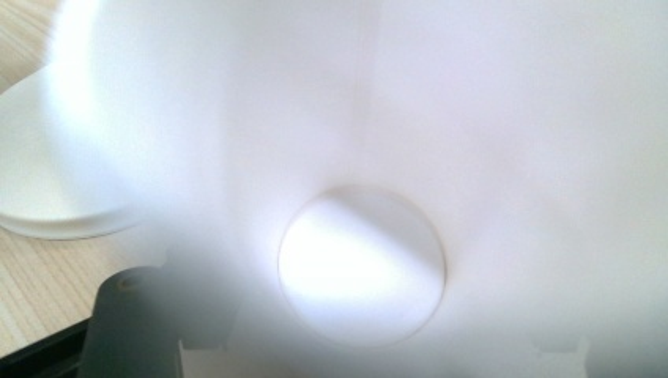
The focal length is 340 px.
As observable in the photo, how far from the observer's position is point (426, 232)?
0.094 m

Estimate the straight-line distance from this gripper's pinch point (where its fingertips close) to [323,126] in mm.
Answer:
31

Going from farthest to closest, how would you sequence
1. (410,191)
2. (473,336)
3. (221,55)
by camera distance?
(221,55)
(410,191)
(473,336)

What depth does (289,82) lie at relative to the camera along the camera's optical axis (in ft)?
0.408

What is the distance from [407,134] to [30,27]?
0.233 meters

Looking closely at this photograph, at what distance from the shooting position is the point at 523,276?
8.9 centimetres

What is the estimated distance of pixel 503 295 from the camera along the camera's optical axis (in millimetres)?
87

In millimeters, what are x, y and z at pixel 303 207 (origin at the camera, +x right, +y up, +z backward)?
(-9, -5, -101)

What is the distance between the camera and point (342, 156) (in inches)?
4.49

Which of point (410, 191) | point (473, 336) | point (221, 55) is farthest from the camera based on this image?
point (221, 55)

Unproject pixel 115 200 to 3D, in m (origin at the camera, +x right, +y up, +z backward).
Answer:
(-0.068, -0.004, -0.107)

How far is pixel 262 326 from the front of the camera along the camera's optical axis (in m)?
0.084

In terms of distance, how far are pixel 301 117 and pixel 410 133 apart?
3.8 cm

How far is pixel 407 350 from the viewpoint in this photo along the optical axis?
0.265 ft

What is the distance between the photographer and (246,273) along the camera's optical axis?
0.295 ft

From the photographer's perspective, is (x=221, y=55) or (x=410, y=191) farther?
(x=221, y=55)

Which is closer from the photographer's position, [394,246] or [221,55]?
[394,246]

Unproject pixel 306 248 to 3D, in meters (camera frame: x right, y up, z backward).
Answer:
(-0.007, -0.016, -0.092)

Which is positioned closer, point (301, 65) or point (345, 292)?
point (345, 292)

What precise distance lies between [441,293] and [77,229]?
0.122 metres

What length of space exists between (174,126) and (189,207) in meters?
0.037

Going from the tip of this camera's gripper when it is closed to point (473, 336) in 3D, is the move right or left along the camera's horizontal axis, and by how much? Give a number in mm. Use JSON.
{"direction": "right", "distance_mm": 25}

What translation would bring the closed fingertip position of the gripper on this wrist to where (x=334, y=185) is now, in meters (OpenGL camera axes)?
(-0.008, 0.008, 0.004)

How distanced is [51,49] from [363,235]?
0.684ft

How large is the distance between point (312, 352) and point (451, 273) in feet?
0.133

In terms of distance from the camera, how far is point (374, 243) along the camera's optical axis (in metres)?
0.092

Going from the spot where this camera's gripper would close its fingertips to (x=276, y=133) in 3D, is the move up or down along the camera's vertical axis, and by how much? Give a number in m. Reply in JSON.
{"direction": "up", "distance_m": 0.026}
